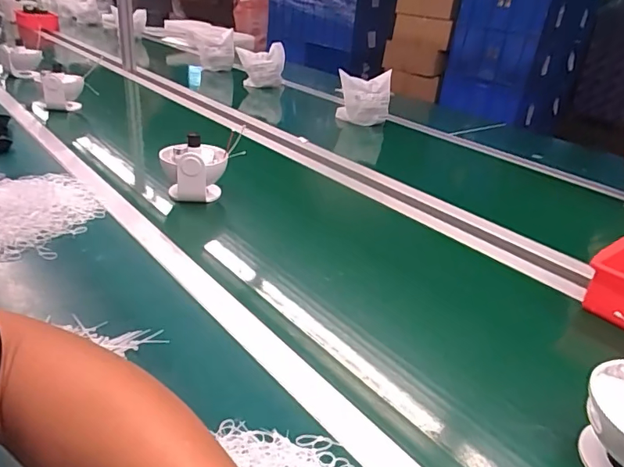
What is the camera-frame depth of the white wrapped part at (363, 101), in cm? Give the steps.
Edges: (335, 117), (391, 70)
Actual size across the view ~ 21.9 cm
Size in the image = sqrt((391 - 335)**2 + (117 - 70)**2) = 73 px
Focal length ~ 480 px
Depth = focal length * actual size / size in the image = 480 * 21.9 / 73 = 144.0 cm
